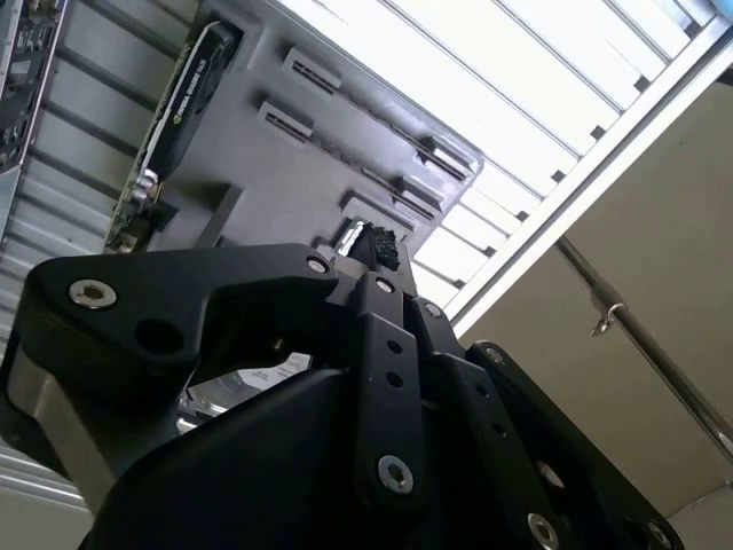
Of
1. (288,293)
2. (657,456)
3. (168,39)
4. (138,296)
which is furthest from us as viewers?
(657,456)

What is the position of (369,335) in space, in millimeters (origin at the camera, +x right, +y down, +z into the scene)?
(1, 12, 92)

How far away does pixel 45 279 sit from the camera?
0.222 feet

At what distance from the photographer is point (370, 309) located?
0.341 feet

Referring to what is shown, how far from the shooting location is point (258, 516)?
0.056 metres

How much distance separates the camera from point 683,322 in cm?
154.4

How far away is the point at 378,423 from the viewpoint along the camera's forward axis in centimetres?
7.0

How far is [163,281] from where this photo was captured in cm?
8.0

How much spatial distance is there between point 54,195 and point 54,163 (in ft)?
0.088

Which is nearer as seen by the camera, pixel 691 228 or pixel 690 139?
pixel 690 139

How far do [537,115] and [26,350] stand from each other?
33.5 cm

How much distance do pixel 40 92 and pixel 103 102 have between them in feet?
0.117

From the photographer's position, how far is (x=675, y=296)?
147.7 centimetres

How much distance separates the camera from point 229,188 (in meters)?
0.327

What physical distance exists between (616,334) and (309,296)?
1718 mm

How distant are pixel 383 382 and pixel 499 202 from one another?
30.8 centimetres

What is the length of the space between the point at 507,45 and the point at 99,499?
0.327m

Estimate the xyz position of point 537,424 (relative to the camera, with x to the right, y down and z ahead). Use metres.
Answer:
(0.037, 0.033, 0.098)

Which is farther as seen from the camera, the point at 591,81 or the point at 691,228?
the point at 691,228

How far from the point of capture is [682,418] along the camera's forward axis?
1.850 metres

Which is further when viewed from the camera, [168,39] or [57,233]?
[57,233]

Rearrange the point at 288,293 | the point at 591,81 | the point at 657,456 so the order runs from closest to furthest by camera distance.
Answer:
1. the point at 288,293
2. the point at 591,81
3. the point at 657,456

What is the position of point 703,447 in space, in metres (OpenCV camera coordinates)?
(1.487, 0.762, 1.970)
